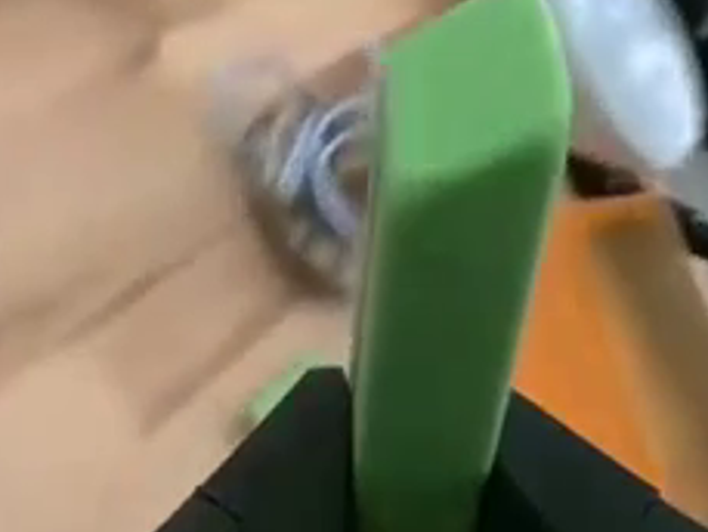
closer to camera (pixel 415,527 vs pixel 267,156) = Pixel 415,527.
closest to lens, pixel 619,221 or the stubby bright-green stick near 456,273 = The stubby bright-green stick near 456,273.
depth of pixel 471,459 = 8.1 centimetres.
